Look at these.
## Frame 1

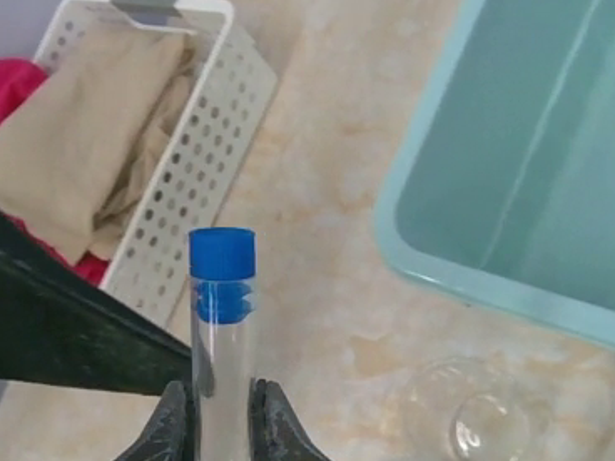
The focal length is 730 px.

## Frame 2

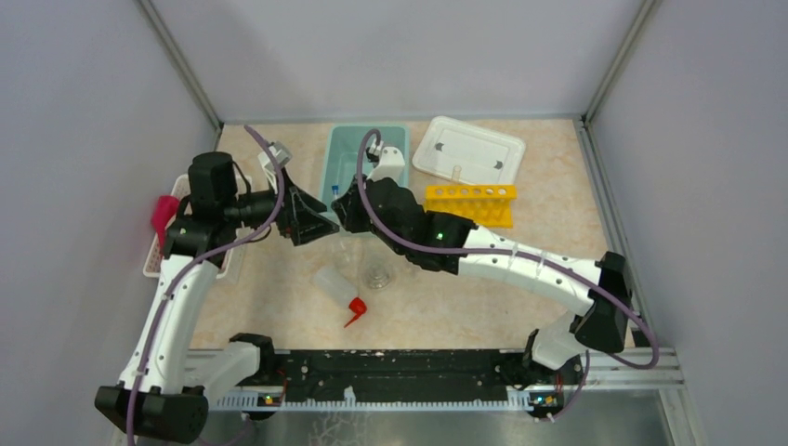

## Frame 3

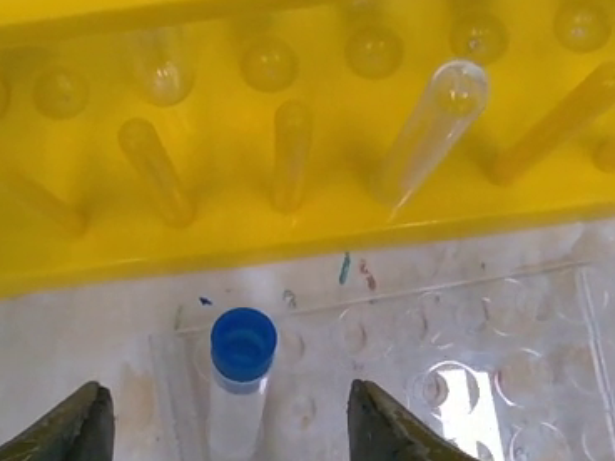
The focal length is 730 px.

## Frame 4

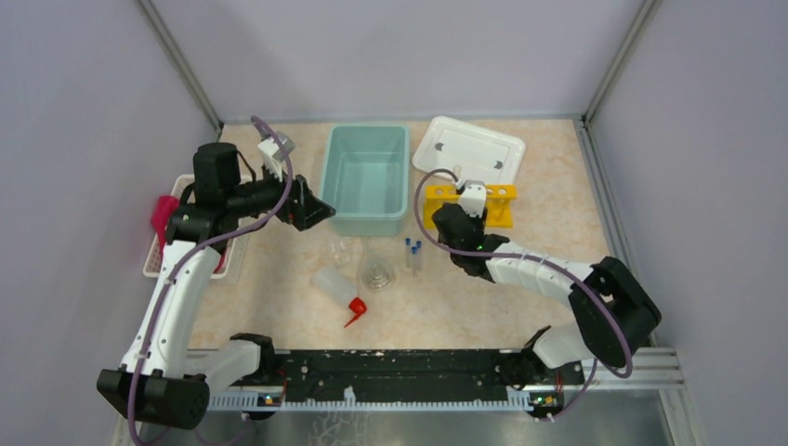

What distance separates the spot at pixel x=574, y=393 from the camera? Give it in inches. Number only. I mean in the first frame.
15.7
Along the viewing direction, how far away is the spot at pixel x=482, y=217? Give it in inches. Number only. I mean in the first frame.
15.6
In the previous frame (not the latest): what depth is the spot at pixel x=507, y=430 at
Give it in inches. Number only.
8.5
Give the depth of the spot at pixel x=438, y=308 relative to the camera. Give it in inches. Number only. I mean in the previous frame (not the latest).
8.8
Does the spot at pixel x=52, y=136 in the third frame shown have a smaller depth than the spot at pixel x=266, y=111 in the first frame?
Yes.
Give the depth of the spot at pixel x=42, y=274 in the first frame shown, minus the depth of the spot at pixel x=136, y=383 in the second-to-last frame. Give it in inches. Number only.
-2.3
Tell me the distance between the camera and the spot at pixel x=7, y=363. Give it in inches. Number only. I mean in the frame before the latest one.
8.4
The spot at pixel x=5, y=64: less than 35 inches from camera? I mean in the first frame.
Yes.
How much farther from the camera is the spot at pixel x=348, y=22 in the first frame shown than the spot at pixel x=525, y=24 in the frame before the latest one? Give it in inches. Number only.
13.7
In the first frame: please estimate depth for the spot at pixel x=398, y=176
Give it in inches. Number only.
13.1
